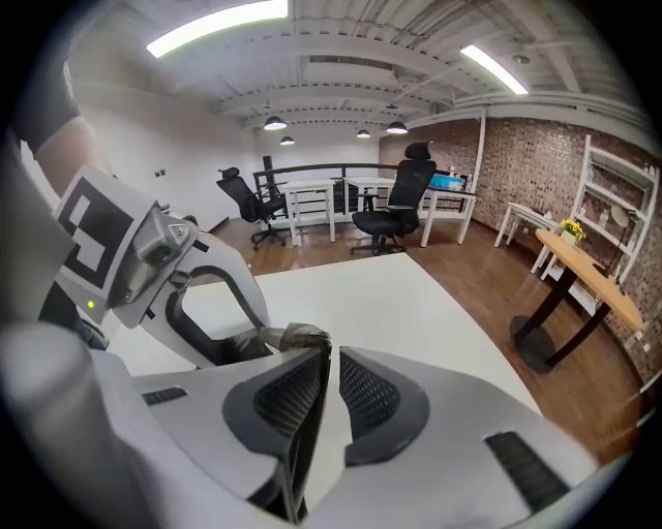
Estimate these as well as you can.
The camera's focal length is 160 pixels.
quick check: the spot at (405, 331) or the spot at (340, 204) closer to cam?
The spot at (405, 331).
camera to the spot at (432, 255) distance pls
Use metres.
~1.75 m.
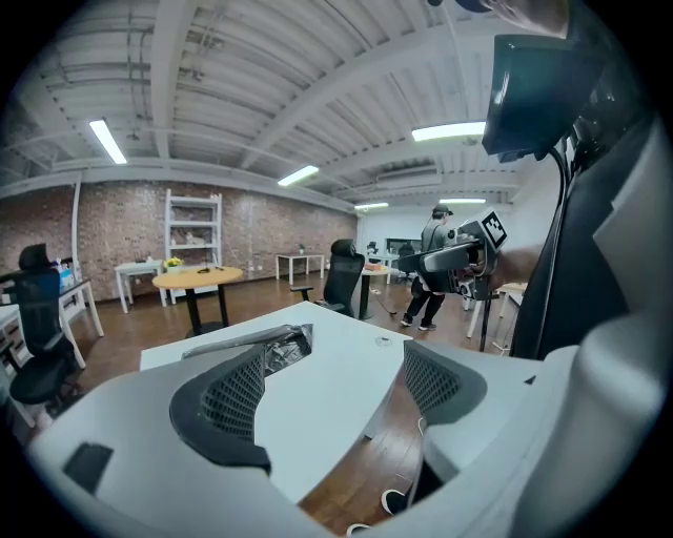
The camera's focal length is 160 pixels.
quick check: the spot at (203, 182) or the spot at (346, 260) closer to cam?
The spot at (346, 260).
camera to the spot at (200, 299) distance pls
Use metres.
~2.47 m.
